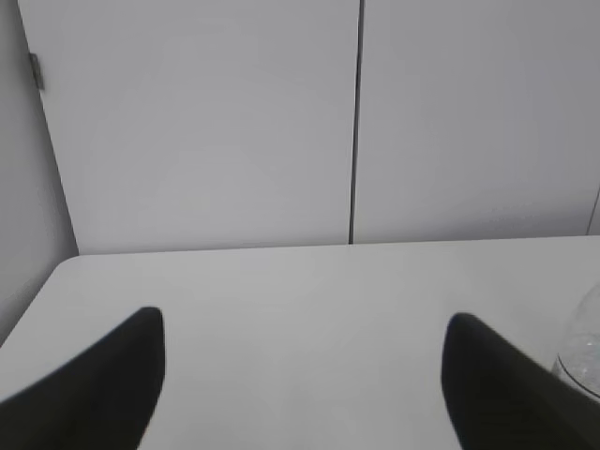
The bottle at [583, 352] vs the spot at pixel [78, 238]: is the first one farther from the camera? No.
Distance from the spot at pixel [575, 35] to the bottle at [583, 352]? Straight line: 0.453 meters.
Guess how far the spot at pixel [559, 104] is from the lens. Looks like 0.628 meters.
How much distance separates the camera from the spot at pixel [575, 35]? I'd estimate 0.587 meters.
